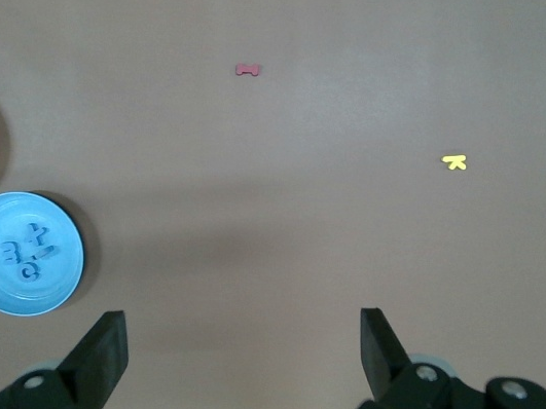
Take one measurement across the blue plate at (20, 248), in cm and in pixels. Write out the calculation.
Real size ≈ 19.7 cm
Edge pixels: (21, 192), (21, 314)
Size in pixels = 314 - 192 = 122 px
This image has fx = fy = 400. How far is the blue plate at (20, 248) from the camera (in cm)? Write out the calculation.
Distance from the camera = focal length * real size / size in pixels = 400 * 19.7 / 122 = 64.6 cm
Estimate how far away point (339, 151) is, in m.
0.606
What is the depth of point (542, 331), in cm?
61.6
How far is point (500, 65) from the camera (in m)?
0.582
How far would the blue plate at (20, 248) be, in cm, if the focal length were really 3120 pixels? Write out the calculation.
Distance from the camera = focal length * real size / size in pixels = 3120 * 19.7 / 122 = 503.8 cm
